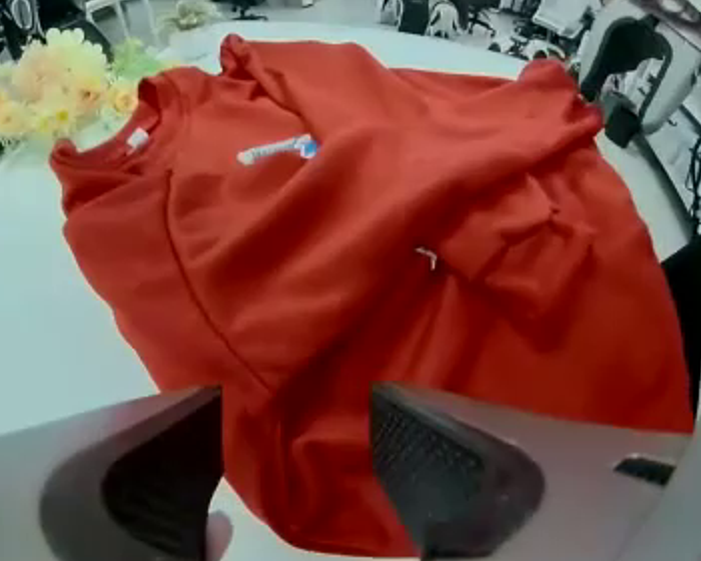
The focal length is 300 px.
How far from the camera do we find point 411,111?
235mm

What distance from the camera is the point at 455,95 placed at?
271 millimetres

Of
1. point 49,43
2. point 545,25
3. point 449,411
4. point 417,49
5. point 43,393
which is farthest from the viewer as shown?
point 545,25

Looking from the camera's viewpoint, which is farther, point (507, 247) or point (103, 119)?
point (103, 119)

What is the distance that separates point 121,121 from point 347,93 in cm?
23.6

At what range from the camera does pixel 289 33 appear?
0.395 meters

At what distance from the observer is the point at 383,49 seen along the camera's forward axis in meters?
0.369

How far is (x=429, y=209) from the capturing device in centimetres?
16.0

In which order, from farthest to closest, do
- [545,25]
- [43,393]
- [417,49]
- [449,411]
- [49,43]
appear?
[545,25]
[417,49]
[49,43]
[43,393]
[449,411]

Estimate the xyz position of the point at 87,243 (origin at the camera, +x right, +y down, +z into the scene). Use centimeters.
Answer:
(-16.1, -1.8, 14.3)

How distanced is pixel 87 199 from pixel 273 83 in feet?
0.640

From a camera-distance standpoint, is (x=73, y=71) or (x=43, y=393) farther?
(x=73, y=71)

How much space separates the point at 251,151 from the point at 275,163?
0.025 m

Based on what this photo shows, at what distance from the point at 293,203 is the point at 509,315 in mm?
132

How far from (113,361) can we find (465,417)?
156 mm

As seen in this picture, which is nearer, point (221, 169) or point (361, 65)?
point (221, 169)

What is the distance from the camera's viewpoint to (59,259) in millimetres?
146

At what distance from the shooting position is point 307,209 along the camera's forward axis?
160 mm

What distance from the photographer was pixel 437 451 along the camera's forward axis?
7.8cm

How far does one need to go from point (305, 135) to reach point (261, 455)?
0.695 feet

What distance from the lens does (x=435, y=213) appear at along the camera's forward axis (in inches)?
6.40

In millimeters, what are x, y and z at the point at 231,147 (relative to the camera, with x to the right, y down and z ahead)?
(-91, -103, 205)

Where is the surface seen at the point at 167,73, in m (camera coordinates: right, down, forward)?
(-0.176, -0.202, 0.217)
